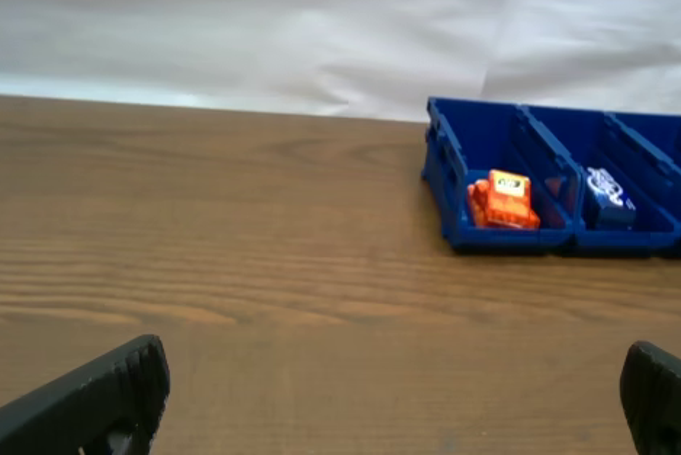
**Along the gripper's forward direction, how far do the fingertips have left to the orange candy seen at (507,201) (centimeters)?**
Approximately 28.6 centimeters.

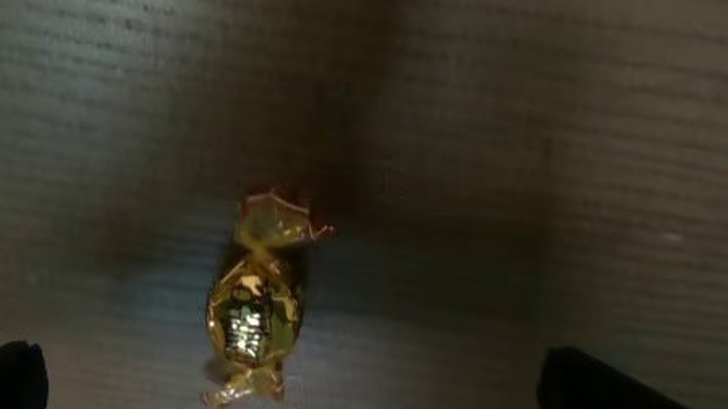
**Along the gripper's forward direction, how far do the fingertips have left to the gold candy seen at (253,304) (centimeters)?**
Approximately 1.1 centimeters.

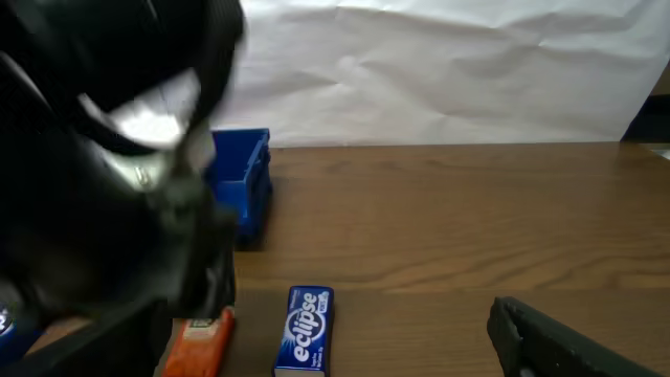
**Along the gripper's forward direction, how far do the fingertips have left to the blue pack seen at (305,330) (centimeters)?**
Approximately 10.8 centimeters.

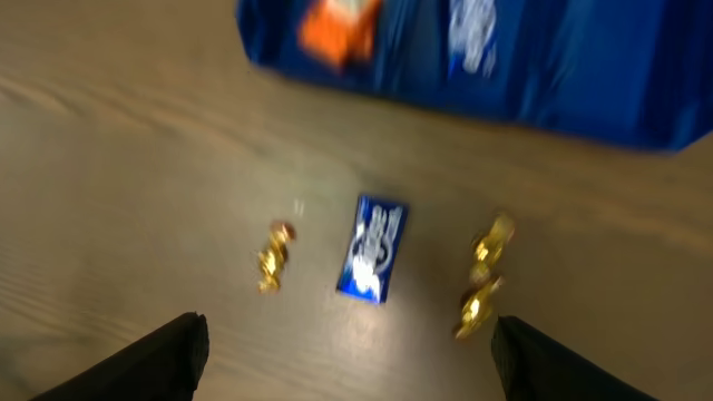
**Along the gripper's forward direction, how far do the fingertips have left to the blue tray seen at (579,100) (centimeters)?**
Approximately 20.8 centimeters.

